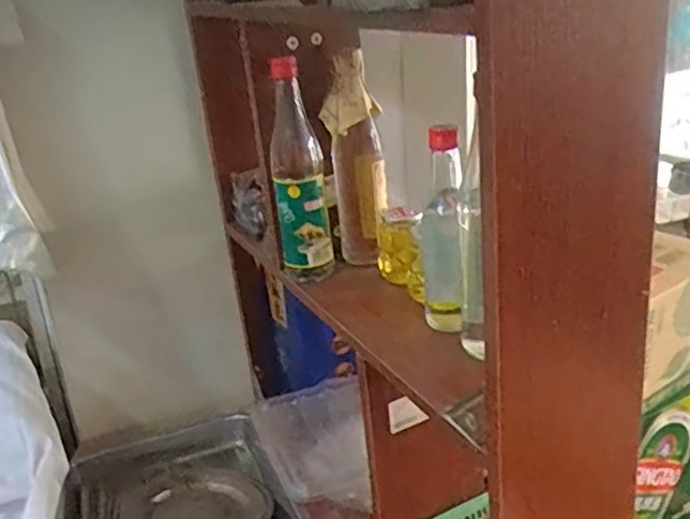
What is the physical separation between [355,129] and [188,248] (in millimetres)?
396

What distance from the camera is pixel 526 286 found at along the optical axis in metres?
0.510

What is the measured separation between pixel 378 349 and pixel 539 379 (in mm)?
243

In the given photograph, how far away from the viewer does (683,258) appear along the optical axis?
43.23 inches

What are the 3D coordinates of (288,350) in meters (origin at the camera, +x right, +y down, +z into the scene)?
(-0.100, 0.161, 1.264)

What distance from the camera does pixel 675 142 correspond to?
88.91 inches

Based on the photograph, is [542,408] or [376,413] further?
[376,413]

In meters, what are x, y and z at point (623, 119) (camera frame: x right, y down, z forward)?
(0.190, -0.095, 0.484)

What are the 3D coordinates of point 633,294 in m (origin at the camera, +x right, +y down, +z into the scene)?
(0.222, 0.027, 0.545)

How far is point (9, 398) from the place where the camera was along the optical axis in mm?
885

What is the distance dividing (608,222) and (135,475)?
32.25 inches

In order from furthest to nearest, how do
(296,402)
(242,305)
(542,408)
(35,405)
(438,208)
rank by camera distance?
(242,305) → (296,402) → (35,405) → (438,208) → (542,408)

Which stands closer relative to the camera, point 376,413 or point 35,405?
point 376,413

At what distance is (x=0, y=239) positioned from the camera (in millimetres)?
890

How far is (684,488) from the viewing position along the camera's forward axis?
1238mm

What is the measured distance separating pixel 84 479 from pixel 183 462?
0.511 feet

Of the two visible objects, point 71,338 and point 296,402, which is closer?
point 296,402

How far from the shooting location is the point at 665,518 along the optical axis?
1.241m

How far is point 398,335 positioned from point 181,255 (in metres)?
0.488

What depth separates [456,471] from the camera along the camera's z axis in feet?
2.787

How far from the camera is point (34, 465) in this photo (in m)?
0.783

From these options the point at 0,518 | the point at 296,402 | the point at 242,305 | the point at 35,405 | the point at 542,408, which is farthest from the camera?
the point at 242,305

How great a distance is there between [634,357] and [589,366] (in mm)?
41
